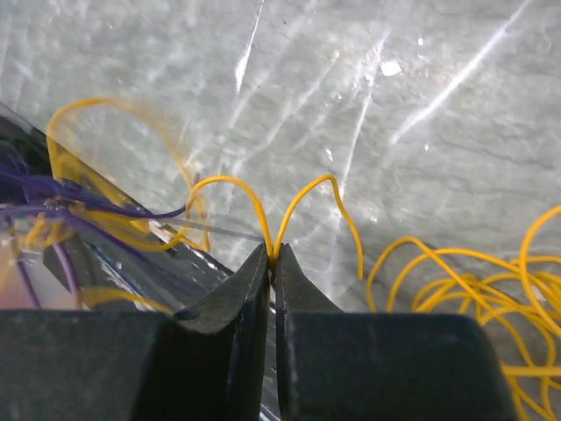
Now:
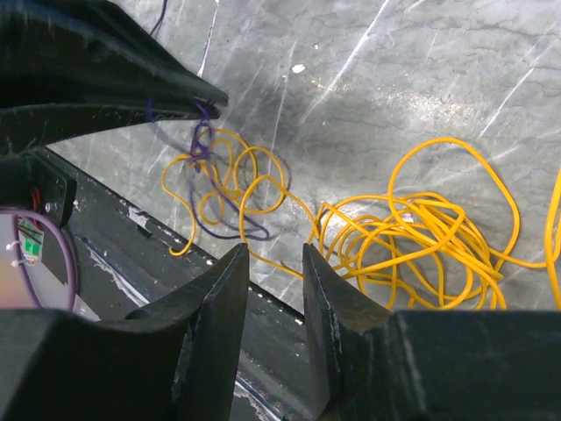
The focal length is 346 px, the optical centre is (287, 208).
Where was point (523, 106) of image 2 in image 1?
out of view
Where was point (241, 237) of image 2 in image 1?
hidden
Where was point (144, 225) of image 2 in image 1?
[168, 241]
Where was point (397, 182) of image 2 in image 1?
[536, 241]
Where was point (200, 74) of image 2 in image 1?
[244, 62]
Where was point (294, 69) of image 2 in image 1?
[385, 70]
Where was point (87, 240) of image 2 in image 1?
[96, 248]
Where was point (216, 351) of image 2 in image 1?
on the gripper
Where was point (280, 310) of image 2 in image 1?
hidden
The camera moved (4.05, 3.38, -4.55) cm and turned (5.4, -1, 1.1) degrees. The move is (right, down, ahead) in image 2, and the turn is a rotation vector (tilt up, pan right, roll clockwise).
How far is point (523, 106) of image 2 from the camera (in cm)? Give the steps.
In image 1: out of view, so can't triangulate
Depth ~ 13.8 cm
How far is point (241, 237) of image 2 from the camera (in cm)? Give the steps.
In image 1: hidden, so can't triangulate
Depth ~ 22.6 cm
